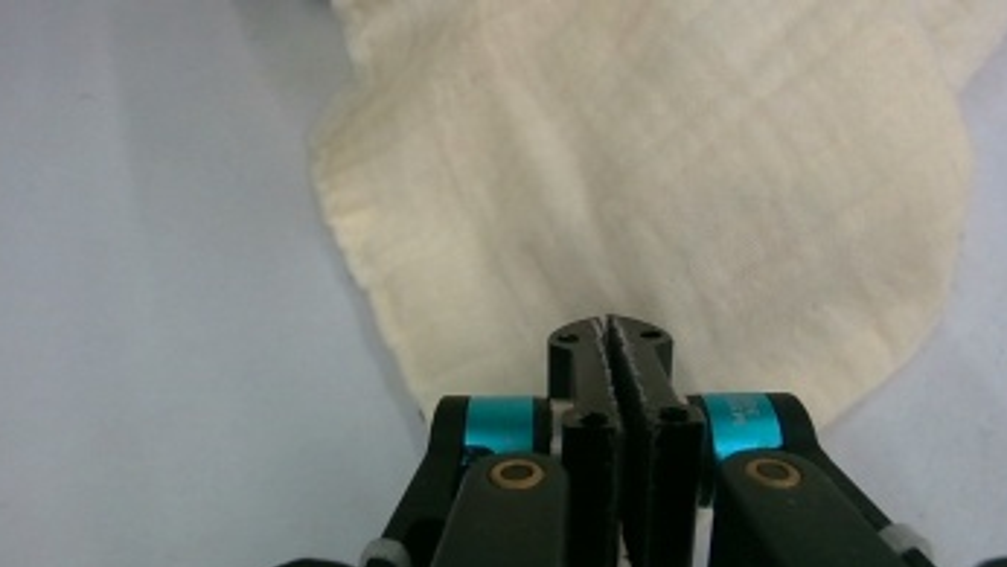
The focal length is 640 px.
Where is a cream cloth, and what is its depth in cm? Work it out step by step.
Pixel: (682, 164)
Edges: (324, 210), (961, 210)
Size in the image = 961 - 324 = 637 px
Real size ≈ 13.1 cm
Distance = focal length * real size / size in the image = 640 * 13.1 / 637 = 13.2 cm
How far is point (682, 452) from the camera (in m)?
0.070
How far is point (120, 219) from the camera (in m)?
0.141
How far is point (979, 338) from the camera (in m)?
0.113
